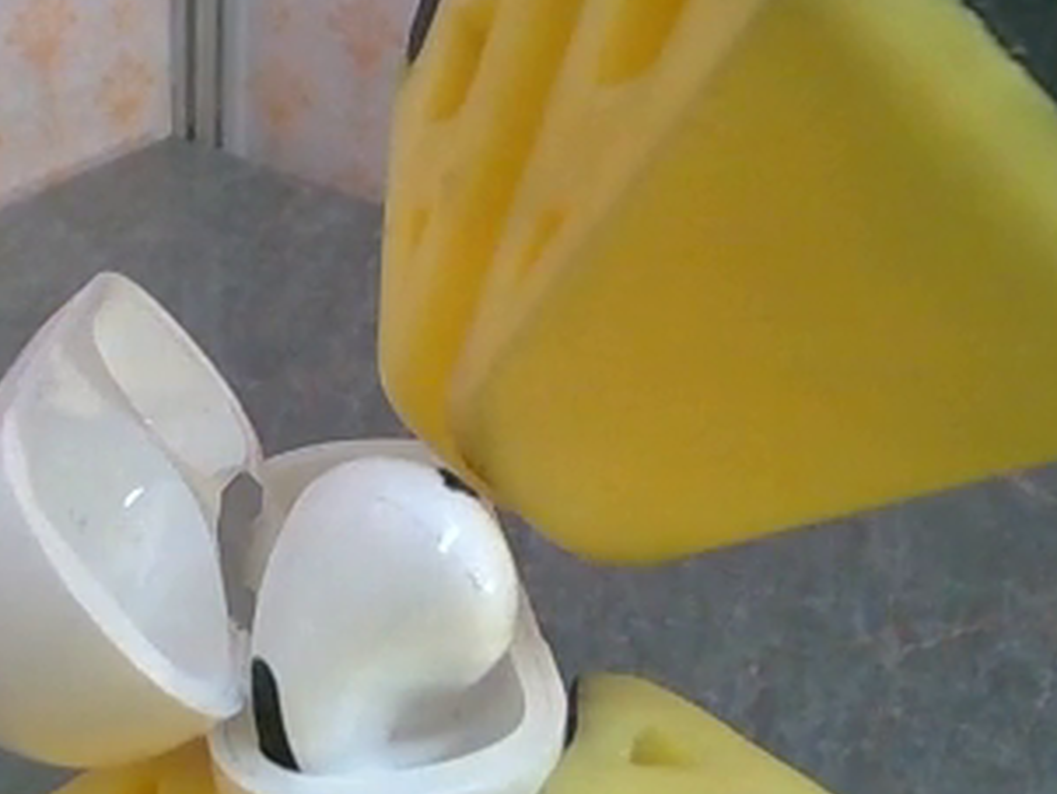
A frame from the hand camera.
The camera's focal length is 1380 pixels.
Would the earbud go between two walls 3.5 cm apart? Answer yes or no. Answer: Yes
Tell me the distance from the camera to the earbud. Answer: 7.6 cm
